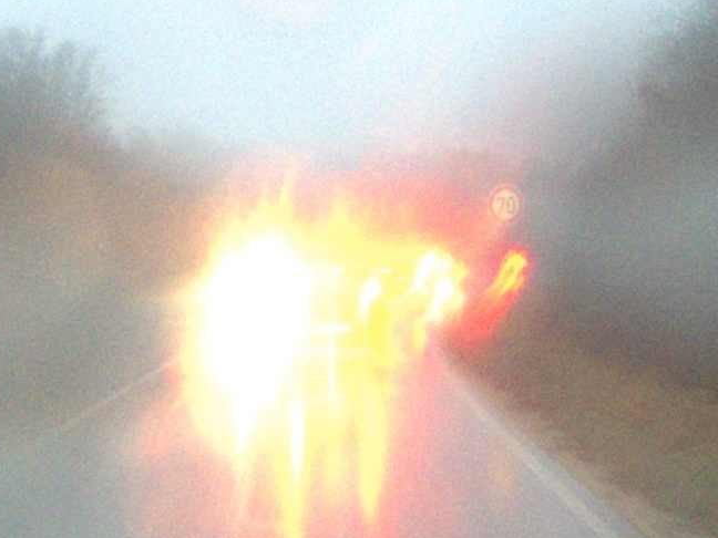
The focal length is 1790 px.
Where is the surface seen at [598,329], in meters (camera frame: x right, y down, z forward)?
(5.51, 1.33, 41.14)

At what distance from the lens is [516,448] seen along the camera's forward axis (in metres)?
34.2

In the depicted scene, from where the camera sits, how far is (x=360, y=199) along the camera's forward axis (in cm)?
3421

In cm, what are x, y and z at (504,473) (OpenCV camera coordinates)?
(278, 372, 3425)

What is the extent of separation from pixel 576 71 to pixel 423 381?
6.31m

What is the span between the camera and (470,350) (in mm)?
34214

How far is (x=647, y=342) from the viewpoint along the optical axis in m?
38.2

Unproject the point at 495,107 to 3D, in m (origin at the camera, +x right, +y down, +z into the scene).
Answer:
(2.62, -2.93, 34.15)

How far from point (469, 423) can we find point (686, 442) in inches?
741

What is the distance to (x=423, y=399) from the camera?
34.3 metres

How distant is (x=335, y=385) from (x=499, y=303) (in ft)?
28.7

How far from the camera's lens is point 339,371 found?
2613 cm

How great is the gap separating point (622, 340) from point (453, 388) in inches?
130

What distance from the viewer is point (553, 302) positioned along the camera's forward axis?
34.1 m

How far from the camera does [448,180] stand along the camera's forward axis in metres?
34.3

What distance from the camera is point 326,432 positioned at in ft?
85.5
